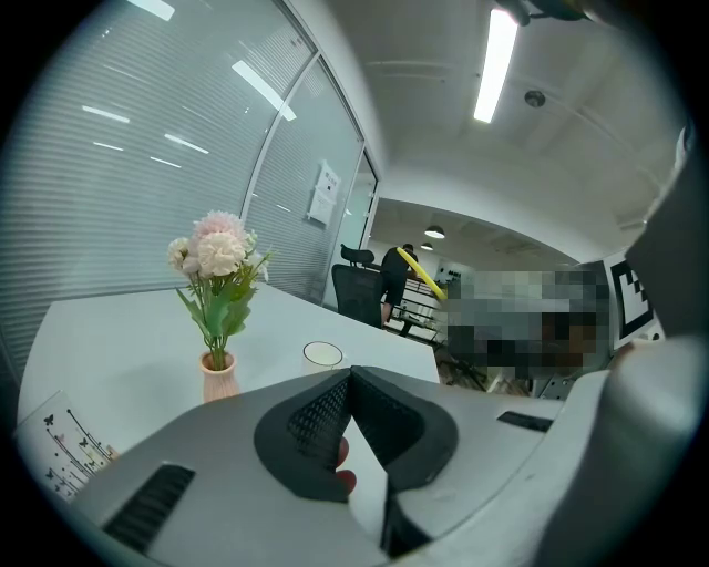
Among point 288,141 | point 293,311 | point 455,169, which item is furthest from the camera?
point 455,169

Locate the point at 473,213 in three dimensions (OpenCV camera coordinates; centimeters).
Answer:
(183.8, -108.2, 217.0)

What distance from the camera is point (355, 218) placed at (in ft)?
7.16

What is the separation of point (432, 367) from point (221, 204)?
1101 mm

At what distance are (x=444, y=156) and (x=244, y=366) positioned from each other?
3.50 meters

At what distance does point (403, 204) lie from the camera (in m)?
2.62

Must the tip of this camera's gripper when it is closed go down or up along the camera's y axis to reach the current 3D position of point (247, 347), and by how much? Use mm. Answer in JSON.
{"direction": "down", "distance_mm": 116}

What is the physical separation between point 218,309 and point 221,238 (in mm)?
82

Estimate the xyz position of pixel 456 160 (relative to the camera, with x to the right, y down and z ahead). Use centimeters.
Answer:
(171.1, -206.6, 218.0)

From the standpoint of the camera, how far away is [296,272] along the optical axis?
1.32m

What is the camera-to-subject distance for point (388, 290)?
231.7cm

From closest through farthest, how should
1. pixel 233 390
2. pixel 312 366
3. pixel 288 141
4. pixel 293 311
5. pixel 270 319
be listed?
pixel 233 390 < pixel 312 366 < pixel 270 319 < pixel 293 311 < pixel 288 141

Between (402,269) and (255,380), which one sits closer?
(255,380)

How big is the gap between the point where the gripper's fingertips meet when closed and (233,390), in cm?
19.0

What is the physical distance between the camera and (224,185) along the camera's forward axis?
23.05 inches

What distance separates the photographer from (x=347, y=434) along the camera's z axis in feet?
0.75

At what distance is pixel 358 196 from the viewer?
2.08m

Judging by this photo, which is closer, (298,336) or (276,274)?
(298,336)

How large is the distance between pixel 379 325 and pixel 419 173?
255.4 centimetres

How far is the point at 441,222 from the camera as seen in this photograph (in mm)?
4065

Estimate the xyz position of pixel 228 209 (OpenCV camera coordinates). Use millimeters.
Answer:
(-604, -350, 653)

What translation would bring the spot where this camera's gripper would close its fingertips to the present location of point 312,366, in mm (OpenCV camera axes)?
(-82, 93, 161)

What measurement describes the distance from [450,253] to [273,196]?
439.0 cm

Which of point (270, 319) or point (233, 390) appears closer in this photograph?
point (233, 390)

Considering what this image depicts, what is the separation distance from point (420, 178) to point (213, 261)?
3.08 metres

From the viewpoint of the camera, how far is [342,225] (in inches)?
71.91

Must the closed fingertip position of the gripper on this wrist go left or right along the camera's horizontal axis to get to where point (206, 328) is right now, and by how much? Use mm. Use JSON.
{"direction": "left", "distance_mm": 171}
